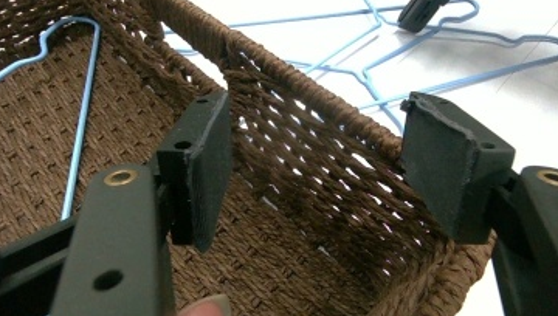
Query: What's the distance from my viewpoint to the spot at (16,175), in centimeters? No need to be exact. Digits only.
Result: 25
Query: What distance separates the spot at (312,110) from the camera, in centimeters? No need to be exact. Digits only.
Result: 16
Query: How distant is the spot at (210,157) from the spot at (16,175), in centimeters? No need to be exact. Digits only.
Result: 23
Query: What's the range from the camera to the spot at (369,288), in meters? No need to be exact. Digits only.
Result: 0.21
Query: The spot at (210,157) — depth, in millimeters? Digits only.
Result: 88
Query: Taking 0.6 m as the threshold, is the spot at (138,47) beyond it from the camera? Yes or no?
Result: No.
